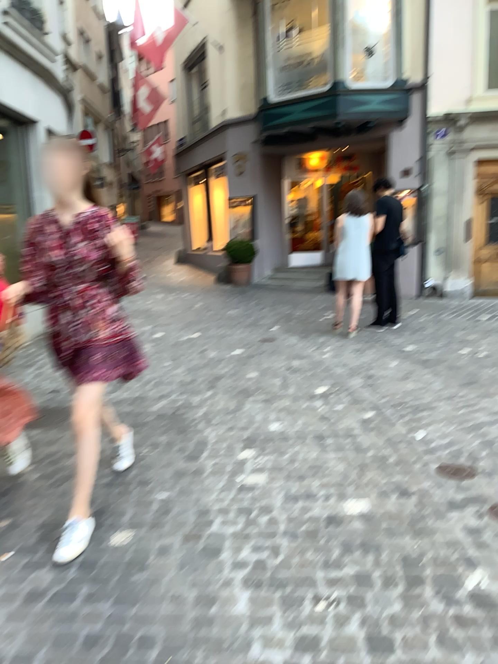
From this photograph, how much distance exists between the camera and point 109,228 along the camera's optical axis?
250 cm

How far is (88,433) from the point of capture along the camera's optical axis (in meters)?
2.70

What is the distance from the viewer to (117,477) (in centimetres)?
294

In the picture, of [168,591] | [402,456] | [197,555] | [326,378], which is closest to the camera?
[168,591]

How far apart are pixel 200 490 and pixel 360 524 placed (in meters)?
0.82

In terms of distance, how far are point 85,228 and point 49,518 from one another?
1.33 m

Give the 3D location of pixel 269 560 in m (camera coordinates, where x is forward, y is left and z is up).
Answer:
(2.19, -0.09, -0.93)

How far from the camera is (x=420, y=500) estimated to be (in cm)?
260

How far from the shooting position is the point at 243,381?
15.1 ft

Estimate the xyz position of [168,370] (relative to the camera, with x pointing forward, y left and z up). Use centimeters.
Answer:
(488, 70, -41)

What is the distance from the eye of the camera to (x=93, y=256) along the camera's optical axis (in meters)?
2.53

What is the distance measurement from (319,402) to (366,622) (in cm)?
228

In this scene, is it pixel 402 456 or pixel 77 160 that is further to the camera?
pixel 402 456

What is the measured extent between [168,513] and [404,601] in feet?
3.64

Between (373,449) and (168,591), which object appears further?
(373,449)

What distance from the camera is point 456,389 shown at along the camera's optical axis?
167 inches

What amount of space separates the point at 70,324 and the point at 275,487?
4.20ft

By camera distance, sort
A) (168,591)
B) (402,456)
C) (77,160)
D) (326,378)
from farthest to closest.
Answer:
1. (326,378)
2. (402,456)
3. (77,160)
4. (168,591)

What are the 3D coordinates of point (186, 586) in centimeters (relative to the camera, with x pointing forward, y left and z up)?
(205, 23, -96)

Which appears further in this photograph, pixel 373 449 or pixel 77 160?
pixel 373 449

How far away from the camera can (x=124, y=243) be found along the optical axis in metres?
2.51

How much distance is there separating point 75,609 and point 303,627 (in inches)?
31.1

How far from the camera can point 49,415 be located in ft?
12.2
